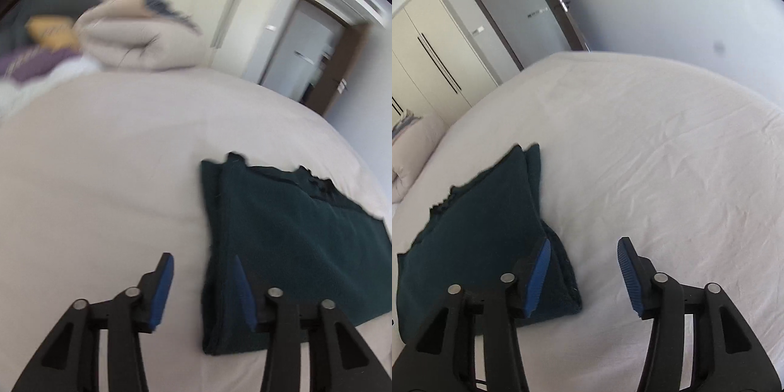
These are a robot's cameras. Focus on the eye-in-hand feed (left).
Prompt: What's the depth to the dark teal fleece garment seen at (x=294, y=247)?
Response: 6.5 in

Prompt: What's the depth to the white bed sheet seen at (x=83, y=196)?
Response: 6.6 in

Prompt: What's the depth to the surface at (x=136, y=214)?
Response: 6.8 in

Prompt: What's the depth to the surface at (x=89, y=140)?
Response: 8.9 in

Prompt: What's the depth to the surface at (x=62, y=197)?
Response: 6.4 in

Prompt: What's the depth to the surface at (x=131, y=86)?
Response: 16.9 in

